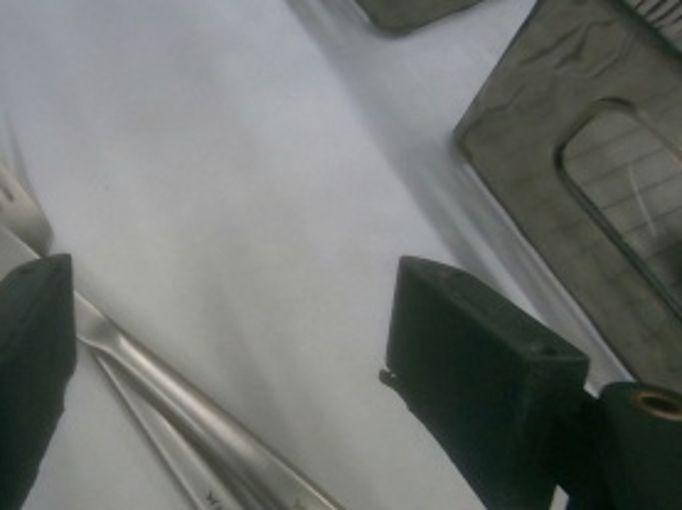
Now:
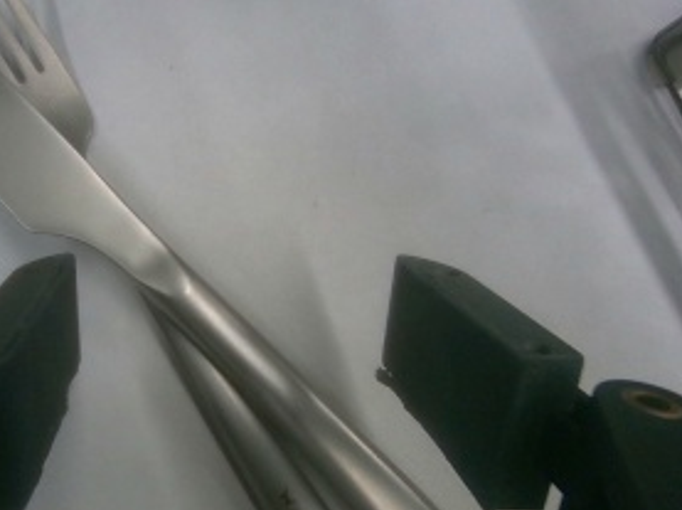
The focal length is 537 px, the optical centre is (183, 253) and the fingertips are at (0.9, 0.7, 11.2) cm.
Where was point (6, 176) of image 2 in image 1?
out of view
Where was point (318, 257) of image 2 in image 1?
[226, 314]
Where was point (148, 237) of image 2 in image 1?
[92, 310]
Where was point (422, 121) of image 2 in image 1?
[295, 205]
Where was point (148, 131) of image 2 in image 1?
[93, 235]
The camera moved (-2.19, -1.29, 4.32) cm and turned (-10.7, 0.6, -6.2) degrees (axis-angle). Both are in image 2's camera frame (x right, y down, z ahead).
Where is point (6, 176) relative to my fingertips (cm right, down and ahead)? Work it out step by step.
Same point in image 1: out of view, so can't triangulate
Estimated depth ≈ 12.2 cm
Right of the camera = (x − centre x) × depth ÷ focal length = (6 − 183) × 12.2 ÷ 537 = -4.0 cm
Down from the camera = (y − centre y) × depth ÷ focal length = (176 − 253) × 12.2 ÷ 537 = -1.7 cm
From the fingertips = (right, down, depth) − fingertips = (-4.0, -1.7, 12.2) − (0.9, 0.7, 11.2) = (-4.9, -2.4, 1.0) cm
Between the fingers? no
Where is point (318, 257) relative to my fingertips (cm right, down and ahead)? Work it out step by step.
Same point in image 1: (226, 314)
Lens distortion: small
With the camera's turn undone = (226, 314) rotated by (10.7, -0.6, 6.2) degrees = (219, 218)
Parallax in x = 219 − 318 = -99 px
Pixels from centre = 219 − 183 = 36 px
Depth = (focal length × move right − pixels from centre × move ahead) ÷ parallax = (537 × (-2.19) − 36 × 4.32) ÷ (-99) = (-1176.03 − 155.52) ÷ (-99) = -1331.55 ÷ (-99) = 13.4 cm
Right of the camera = (x − centre x) × depth ÷ focal length = (318 − 183) × 13.4 ÷ 537 = 3.4 cm
Down from the camera = (y − centre y) × depth ÷ focal length = (257 − 253) × 13.4 ÷ 537 = 0.1 cm
From the fingertips = (right, down, depth) − fingertips = (3.4, 0.1, 13.4) − (0.9, 0.7, 11.2) = (2.5, -0.6, 2.2) cm
Between the fingers? no
